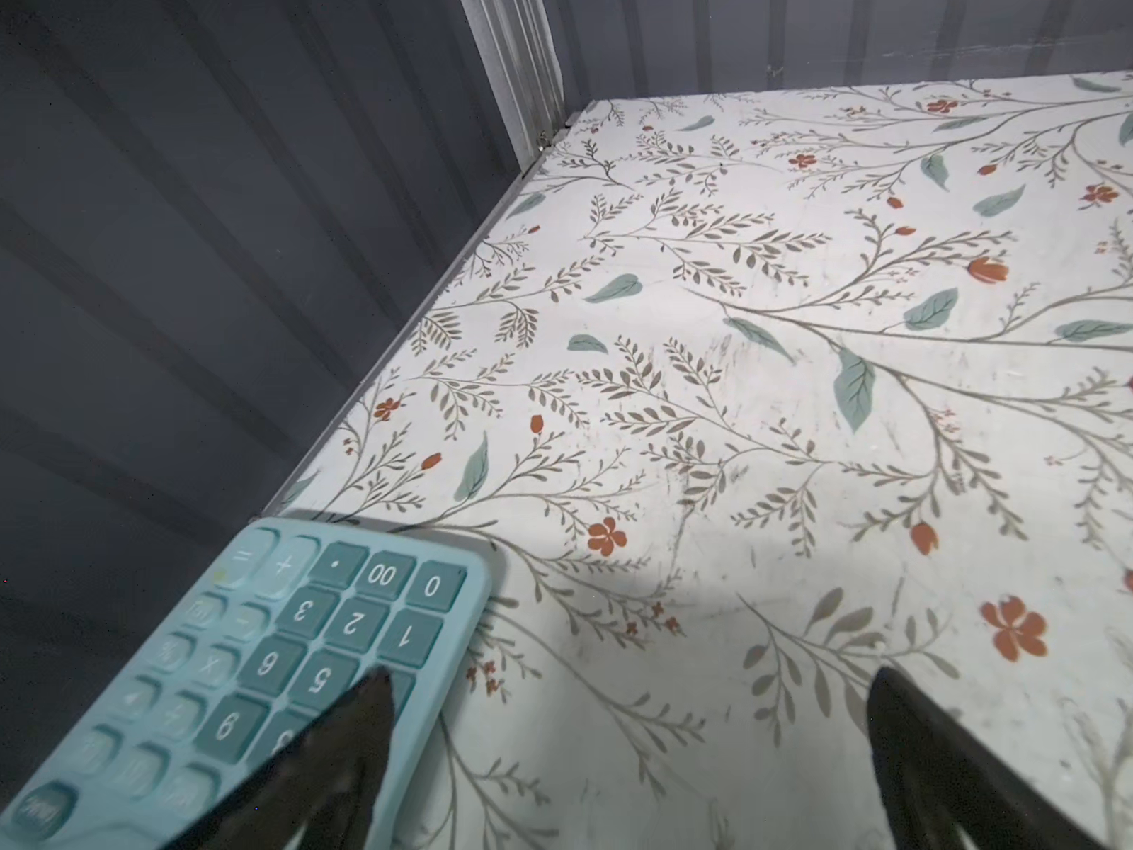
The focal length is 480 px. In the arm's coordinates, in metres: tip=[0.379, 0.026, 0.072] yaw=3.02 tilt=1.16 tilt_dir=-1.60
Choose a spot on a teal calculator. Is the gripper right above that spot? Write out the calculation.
Teal calculator: pixel (279, 663)
Where the gripper would land: (663, 746)
Gap right in the picture: about -0.122 m
Gap up in the picture: about 0.022 m
Picture right, in the arm's axes = (cos(yaw), sin(yaw)) = (cos(3.02), sin(3.02)) = (-0.993, 0.121)
Picture up, in the arm's axes = (-sin(yaw), cos(yaw)) = (-0.121, -0.993)
Move = gap right * picture right + gap up * picture up = -0.122 * (-0.993, 0.121) + 0.022 * (-0.121, -0.993) = (0.118, -0.037) m
Target = tip + move = (0.379, 0.026) + (0.118, -0.037) = (0.497, -0.011) m
Distance to move = sqrt(0.118^2 + (-0.037)^2) = 0.124 m
Lined up (within 0.02 m)? 0.124 >= 0.02, so no
